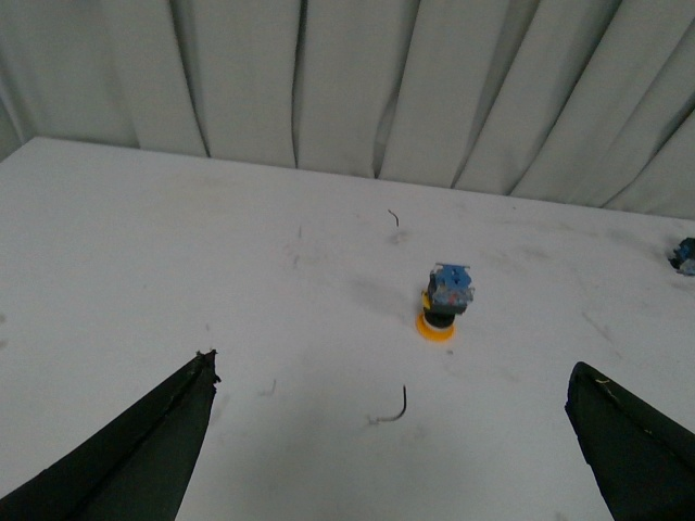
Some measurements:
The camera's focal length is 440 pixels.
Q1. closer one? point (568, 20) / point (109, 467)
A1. point (109, 467)

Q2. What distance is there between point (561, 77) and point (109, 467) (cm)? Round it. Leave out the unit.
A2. 56

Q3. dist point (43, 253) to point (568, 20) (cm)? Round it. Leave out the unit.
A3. 59

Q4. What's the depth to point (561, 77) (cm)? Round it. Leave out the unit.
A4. 49

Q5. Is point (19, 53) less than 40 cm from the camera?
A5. No

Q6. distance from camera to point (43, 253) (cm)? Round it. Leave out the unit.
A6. 45

